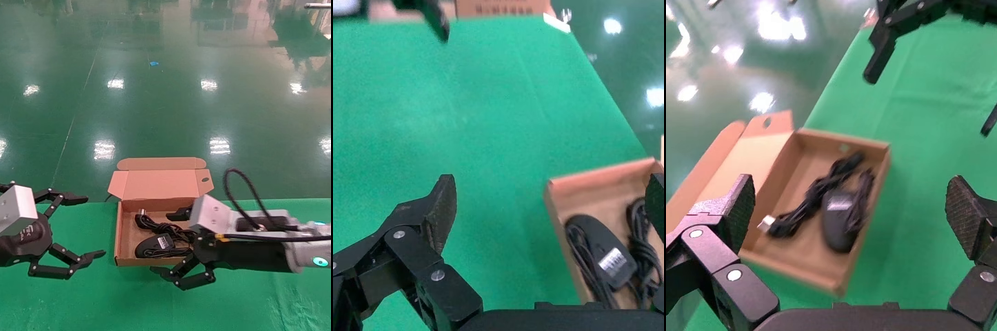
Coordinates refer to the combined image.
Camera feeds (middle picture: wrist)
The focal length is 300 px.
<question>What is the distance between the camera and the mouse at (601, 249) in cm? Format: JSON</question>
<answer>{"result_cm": 36.6}</answer>
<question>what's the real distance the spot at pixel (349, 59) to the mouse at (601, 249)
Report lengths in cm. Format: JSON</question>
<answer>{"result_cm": 57.2}</answer>
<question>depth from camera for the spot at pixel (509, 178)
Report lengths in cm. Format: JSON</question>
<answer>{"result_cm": 46.4}</answer>
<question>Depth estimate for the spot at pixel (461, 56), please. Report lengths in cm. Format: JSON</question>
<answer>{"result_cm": 63.2}</answer>
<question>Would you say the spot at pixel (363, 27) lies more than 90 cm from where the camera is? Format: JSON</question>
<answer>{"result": false}</answer>
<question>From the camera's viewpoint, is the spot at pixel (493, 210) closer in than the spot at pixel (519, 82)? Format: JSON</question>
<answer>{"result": true}</answer>
